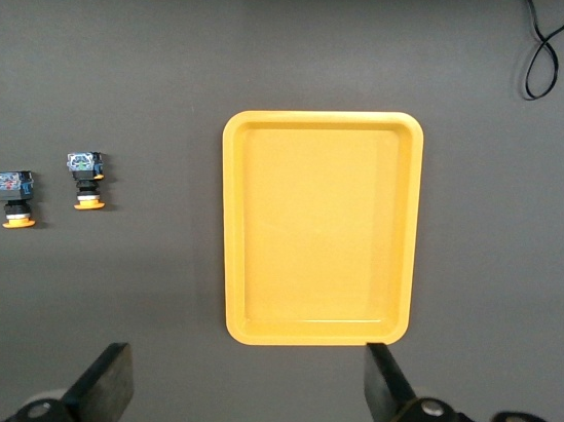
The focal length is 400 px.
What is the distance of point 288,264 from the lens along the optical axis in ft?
1.925

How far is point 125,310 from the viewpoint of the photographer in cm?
59.7

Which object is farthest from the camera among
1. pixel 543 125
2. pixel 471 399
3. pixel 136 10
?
pixel 471 399

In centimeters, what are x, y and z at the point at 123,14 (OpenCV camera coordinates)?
(-21.0, -26.1, 52.0)

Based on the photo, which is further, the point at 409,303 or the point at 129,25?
the point at 409,303

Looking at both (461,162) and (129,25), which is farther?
(461,162)

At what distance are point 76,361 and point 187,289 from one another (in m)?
0.221

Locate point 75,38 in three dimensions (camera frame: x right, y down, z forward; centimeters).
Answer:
(-27.8, -23.2, 52.4)

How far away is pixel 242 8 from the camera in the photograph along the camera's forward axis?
0.523 meters

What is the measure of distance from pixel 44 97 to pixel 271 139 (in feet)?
1.052

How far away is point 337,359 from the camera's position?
24.40 inches

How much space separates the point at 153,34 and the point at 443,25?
384mm

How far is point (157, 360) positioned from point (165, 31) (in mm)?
486

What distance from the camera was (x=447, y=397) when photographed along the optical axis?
2.089 ft

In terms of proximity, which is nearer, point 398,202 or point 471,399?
point 398,202

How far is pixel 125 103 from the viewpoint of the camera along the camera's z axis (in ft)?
1.777

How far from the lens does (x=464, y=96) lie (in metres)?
0.551

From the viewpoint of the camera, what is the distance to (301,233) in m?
0.578

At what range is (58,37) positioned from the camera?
20.60 inches

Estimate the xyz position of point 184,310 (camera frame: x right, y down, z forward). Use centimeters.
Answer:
(-14.9, 15.2, 59.9)

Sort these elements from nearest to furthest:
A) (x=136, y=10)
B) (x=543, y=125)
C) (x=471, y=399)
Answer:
1. (x=136, y=10)
2. (x=543, y=125)
3. (x=471, y=399)

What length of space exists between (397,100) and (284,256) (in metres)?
0.269

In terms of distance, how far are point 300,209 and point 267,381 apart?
0.281 m
